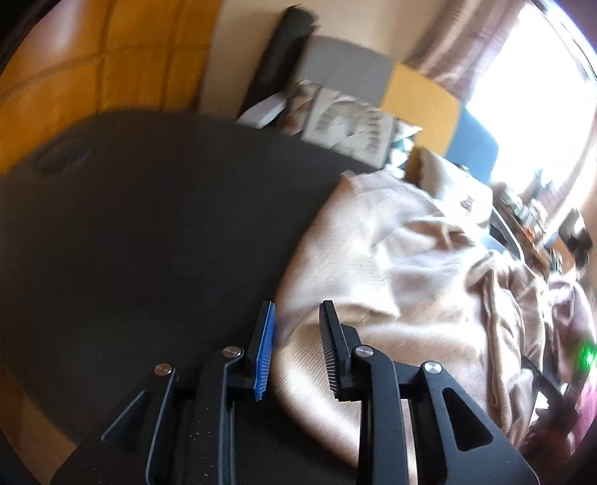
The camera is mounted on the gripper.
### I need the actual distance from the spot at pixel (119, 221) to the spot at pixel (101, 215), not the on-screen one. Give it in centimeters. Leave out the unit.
3

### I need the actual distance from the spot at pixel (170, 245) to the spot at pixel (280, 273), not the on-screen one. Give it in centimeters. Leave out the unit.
12

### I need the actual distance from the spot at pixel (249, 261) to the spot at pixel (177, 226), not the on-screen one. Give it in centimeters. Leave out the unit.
9

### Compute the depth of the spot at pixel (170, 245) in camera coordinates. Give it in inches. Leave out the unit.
8

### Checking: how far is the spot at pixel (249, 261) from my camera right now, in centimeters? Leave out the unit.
23

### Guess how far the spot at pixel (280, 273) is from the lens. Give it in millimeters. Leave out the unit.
230

